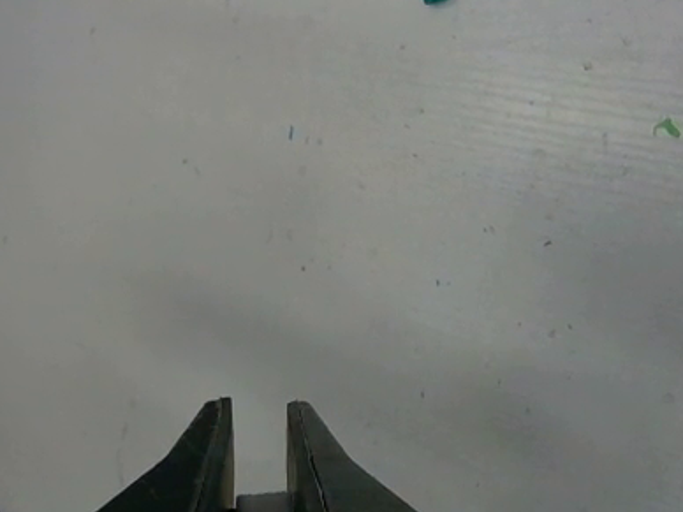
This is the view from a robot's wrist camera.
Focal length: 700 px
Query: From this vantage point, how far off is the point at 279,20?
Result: 13.0 in
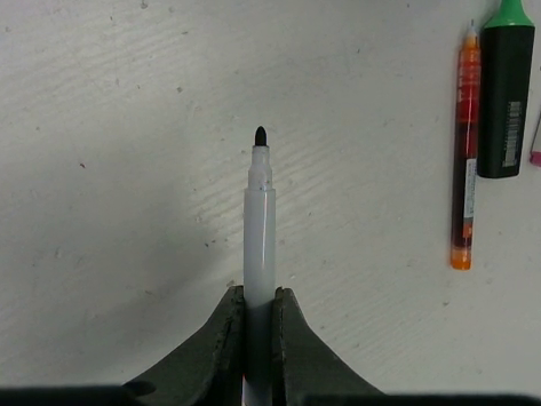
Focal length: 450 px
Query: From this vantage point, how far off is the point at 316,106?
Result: 7.6 in
